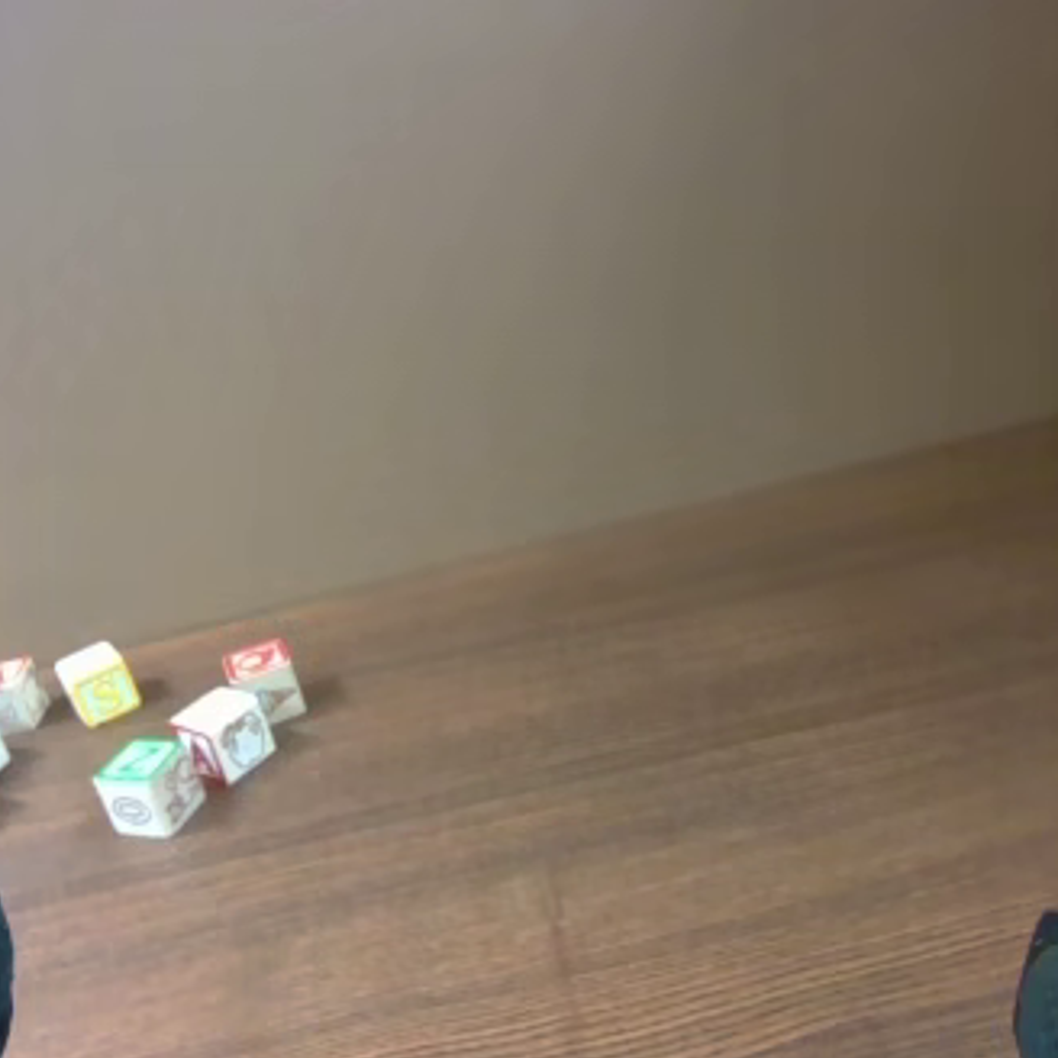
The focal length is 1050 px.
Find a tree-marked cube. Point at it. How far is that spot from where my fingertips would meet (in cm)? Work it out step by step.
Where the fingertips would meet: pixel (513, 961), depth ≈ 9.5 cm
Tree-marked cube: pixel (149, 788), depth ≈ 42.9 cm
Forward = object depth - fingertip depth = 42.9 - 9.5 = 33.4 cm
Right of the fingertips ≈ -15.0 cm
Down from the fingertips ≈ 5.2 cm
Distance = sqrt(forward^2 + right^2 + down^2) = sqrt(33.4^2 + (-15.0)^2 + 5.2^2) = 37.0 cm
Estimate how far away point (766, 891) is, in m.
0.346
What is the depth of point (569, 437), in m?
0.614
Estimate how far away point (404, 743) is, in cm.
46.7
